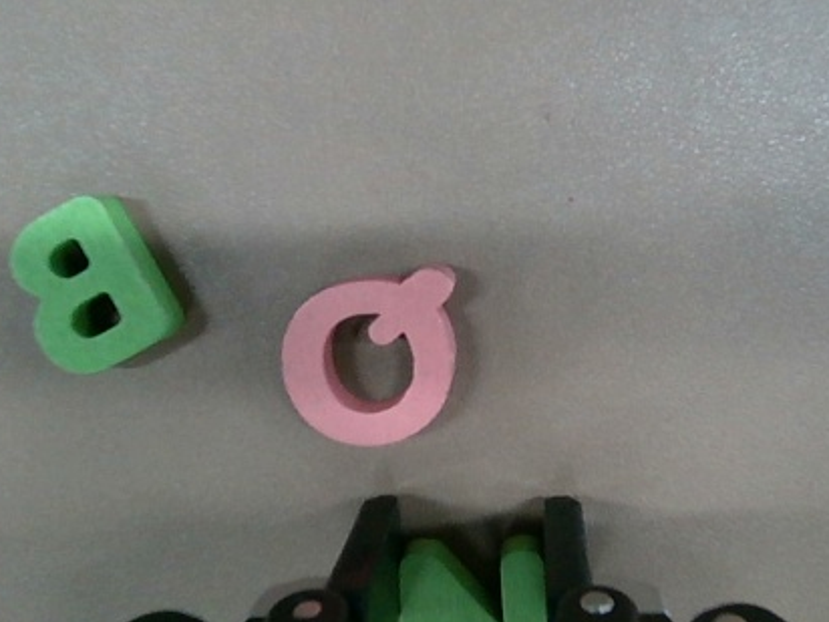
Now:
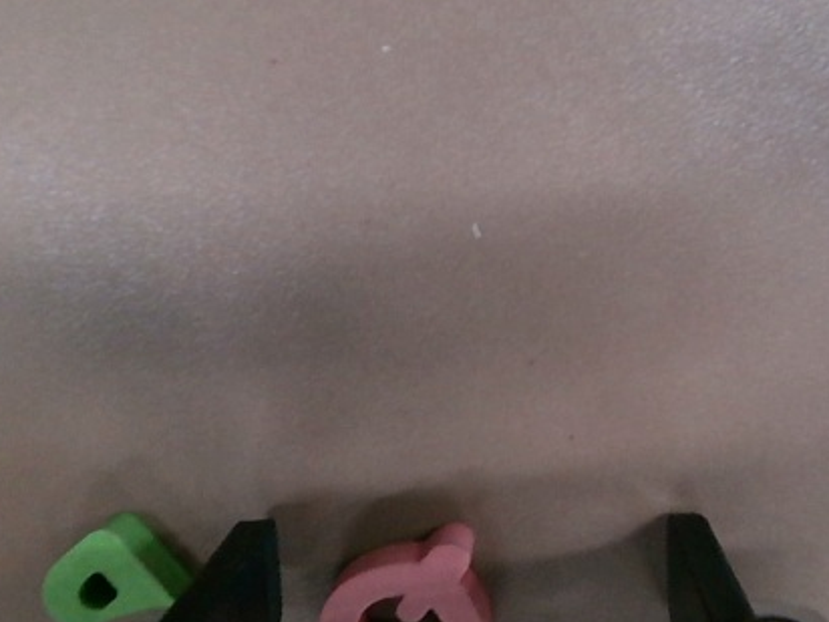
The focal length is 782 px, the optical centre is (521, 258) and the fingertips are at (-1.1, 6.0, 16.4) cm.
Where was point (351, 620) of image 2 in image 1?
[320, 332]
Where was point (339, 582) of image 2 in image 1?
[313, 294]
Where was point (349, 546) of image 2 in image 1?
[325, 276]
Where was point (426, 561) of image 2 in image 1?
[408, 283]
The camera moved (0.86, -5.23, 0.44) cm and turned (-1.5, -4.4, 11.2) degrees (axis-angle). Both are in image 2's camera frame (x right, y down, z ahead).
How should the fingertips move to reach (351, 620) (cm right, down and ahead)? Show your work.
Same point in image 1: (320, 332)
Lens distortion: small
With the camera's turn undone = (320, 332) rotated by (1.5, 4.4, -11.2) degrees = (399, 342)
Disparity in y = 342 - 620 = -278 px
Pixels from centre = 342 - 258 = 84 px
Depth = (focal length · move down - pixels from centre · move ahead) / disparity = (782 · (-5.23) - 84 · 0.44) / (-278) = (-4089.86 - 36.96) / (-278) = -4126.82 / (-278) = 14.8 cm
Right of the camera = (x - centre x) · depth / focal length = (351 - 521) · 14.8 / 782 = -3.2 cm
Down from the camera = (y - centre y) · depth / focal length = (620 - 258) · 14.8 / 782 = 6.9 cm
From the fingertips = (right, down, depth) - fingertips = (-3.2, 6.9, 14.8) - (-1.1, 6.0, 16.4) = (-2.1, 0.9, -1.6) cm
Between the fingers? maybe
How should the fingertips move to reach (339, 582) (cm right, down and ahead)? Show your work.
Same point in image 1: (313, 294)
Lens distortion: small
With the camera's turn undone = (313, 294) rotated by (1.5, 4.4, -11.2) degrees = (385, 306)
Disparity in y = 306 - 582 = -276 px
Pixels from centre = 306 - 258 = 48 px
Depth = (focal length · move down - pixels from centre · move ahead) / disparity = (782 · (-5.23) - 48 · 0.44) / (-276) = (-4089.86 - 21.12) / (-276) = -4110.98 / (-276) = 14.9 cm
Right of the camera = (x - centre x) · depth / focal length = (339 - 521) · 14.9 / 782 = -3.5 cm
Down from the camera = (y - centre y) · depth / focal length = (582 - 258) · 14.9 / 782 = 6.2 cm
From the fingertips = (right, down, depth) - fingertips = (-3.5, 6.2, 14.9) - (-1.1, 6.0, 16.4) = (-2.4, 0.2, -1.5) cm
Between the fingers? maybe
